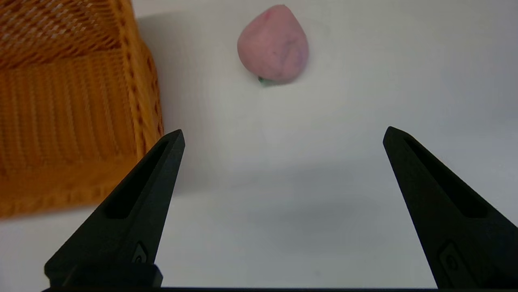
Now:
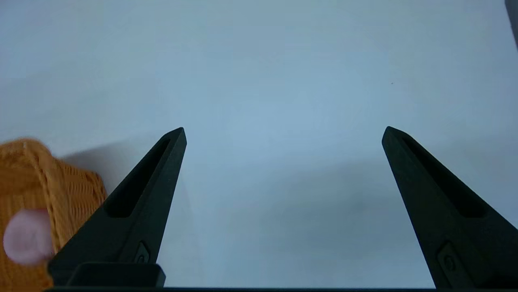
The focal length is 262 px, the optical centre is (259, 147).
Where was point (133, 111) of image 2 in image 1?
out of view
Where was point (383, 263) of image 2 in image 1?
[445, 147]
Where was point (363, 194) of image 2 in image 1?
[433, 79]
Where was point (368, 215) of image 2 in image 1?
[436, 100]
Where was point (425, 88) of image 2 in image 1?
out of view
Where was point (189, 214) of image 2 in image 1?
[245, 97]
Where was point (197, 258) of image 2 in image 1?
[251, 144]
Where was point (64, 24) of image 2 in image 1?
out of view
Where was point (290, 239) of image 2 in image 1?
[355, 124]
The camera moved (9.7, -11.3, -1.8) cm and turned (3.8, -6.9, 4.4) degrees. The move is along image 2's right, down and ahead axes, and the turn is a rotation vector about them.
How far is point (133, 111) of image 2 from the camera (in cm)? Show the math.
Same point in image 1: out of view, so can't triangulate
Depth ≈ 32.2 cm
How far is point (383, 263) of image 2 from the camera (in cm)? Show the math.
Same point in image 1: (445, 147)
Lens distortion: small
With the camera's turn undone = (445, 147) rotated by (-3.8, 6.9, -4.4) degrees = (497, 148)
Disparity in y = 148 - 263 = -115 px
Pixels from centre = 148 - 147 = 1 px
Depth = (focal length × move down - pixels from centre × move ahead) / disparity = (262 × (-11.3) - 1 × (-1.8)) / (-115) = (-2960.6 - (-1.8)) / (-115) = -2958.8 / (-115) = 25.7 cm
